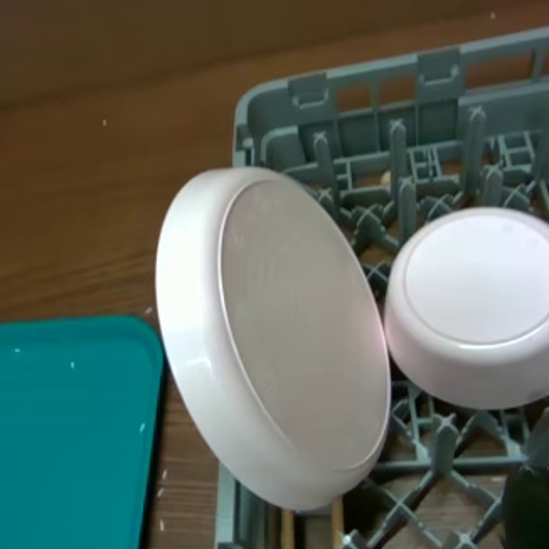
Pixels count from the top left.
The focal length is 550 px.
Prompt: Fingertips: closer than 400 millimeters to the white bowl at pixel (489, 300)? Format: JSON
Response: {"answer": true}

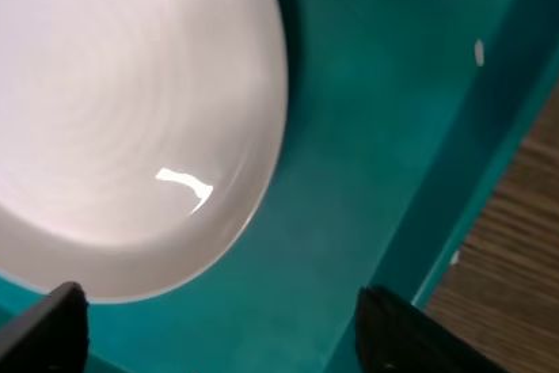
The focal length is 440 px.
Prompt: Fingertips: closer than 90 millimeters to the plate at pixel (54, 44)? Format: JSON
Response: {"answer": false}

